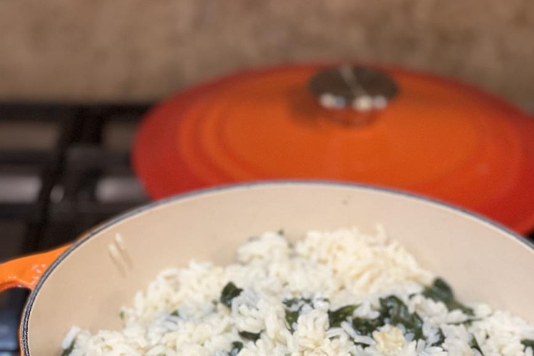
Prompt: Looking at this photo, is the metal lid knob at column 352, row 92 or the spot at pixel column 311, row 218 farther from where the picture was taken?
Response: the metal lid knob at column 352, row 92

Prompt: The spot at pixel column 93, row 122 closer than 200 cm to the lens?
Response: yes

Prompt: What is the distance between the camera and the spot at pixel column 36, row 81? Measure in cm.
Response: 96.8 cm

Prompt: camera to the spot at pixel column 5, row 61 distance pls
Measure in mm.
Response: 956 mm

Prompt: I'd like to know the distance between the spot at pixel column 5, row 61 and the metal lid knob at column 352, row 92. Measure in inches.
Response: 10.8 in

